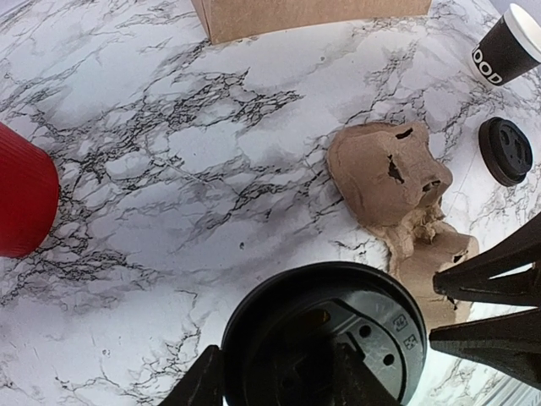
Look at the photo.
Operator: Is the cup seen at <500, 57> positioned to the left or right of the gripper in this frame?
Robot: right
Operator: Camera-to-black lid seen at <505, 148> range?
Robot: 25.4 cm
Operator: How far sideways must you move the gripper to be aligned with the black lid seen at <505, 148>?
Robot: 26.7 cm to the right
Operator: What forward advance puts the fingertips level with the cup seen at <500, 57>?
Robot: 24.4 cm
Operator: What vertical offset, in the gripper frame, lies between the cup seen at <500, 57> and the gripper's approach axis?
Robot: 15.8 cm up
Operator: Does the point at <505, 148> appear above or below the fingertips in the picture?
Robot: above
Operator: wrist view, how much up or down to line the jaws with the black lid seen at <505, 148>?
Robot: 4.5 cm up
